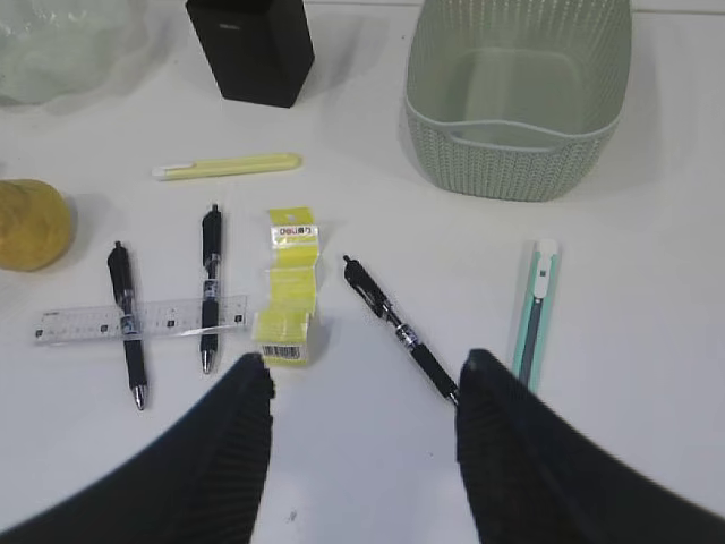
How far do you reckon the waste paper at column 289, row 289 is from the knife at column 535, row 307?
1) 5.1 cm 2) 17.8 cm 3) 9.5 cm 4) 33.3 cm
2)
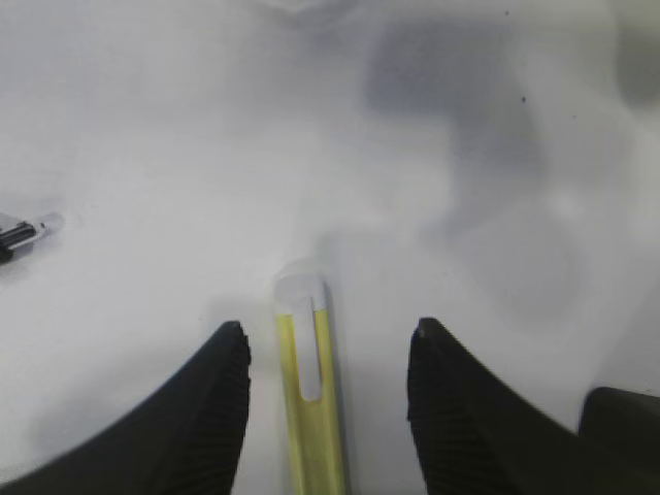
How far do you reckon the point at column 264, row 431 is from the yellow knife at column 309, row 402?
1.8 cm
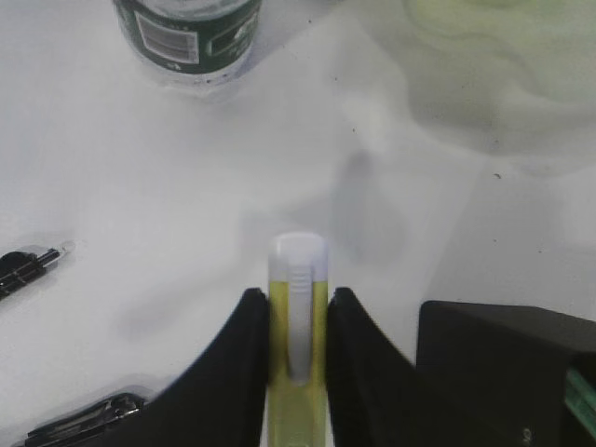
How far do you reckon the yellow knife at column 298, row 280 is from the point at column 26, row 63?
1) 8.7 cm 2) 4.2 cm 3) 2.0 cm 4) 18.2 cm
4)
